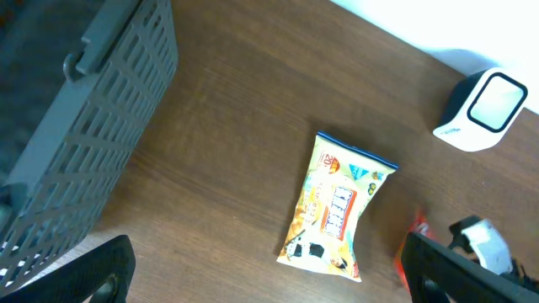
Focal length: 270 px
**Question:** Report the depth value at the snack bag at (349, 172). Round it.
**Answer:** Looks like 43 cm.

**Question:** How far left/right must the TCP travel to sit in line with the grey basket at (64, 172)? Round it.
**Answer:** Should be 18 cm left.

**Question:** The snack bag at (349, 172): left or right of the hand?
**Answer:** For the snack bag at (349, 172), it's right.

**Question:** What's the approach distance from the fingertips to the grey basket? Round it.
**Answer:** Around 13 cm to go.

